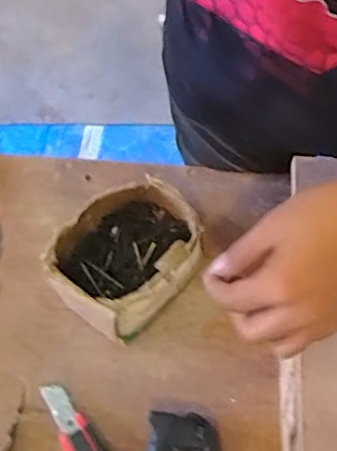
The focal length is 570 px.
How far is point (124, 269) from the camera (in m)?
0.525
